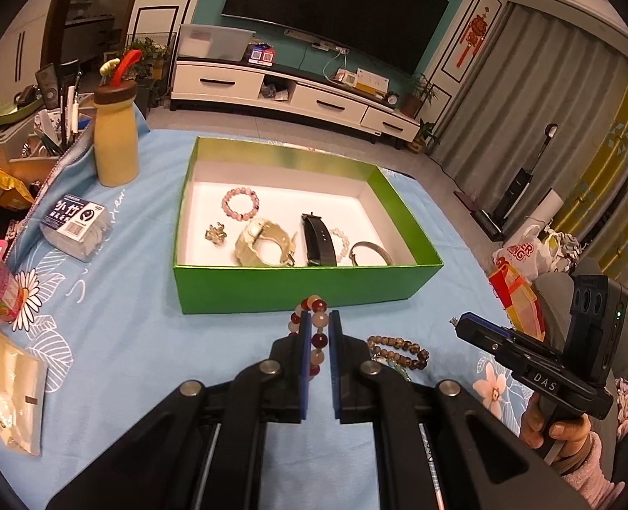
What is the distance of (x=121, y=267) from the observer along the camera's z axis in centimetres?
20.4

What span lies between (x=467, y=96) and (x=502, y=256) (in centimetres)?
202.5

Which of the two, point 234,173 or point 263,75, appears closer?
point 234,173

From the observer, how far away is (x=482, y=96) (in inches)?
70.32

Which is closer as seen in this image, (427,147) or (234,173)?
(234,173)

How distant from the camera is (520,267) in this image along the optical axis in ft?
2.89

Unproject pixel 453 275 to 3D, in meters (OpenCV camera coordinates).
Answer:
(0.240, 0.035, 0.394)

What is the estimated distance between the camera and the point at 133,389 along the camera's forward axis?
144 mm

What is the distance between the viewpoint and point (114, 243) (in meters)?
0.22

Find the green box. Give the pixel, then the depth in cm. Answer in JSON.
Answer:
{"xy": [301, 286], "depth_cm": 21.5}

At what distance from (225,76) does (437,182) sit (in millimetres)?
1907

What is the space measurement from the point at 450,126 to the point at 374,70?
109.2 centimetres

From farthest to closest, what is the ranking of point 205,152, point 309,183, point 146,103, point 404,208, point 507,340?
point 146,103 → point 309,183 → point 404,208 → point 205,152 → point 507,340

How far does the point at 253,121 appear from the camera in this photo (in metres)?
1.55

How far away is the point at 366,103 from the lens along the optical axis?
5.571 ft

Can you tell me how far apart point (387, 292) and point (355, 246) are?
0.09 metres

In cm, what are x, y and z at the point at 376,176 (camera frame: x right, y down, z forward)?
(9.8, -12.5, 38.3)

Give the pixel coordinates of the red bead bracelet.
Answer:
(316, 338)

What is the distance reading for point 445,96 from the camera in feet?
6.60
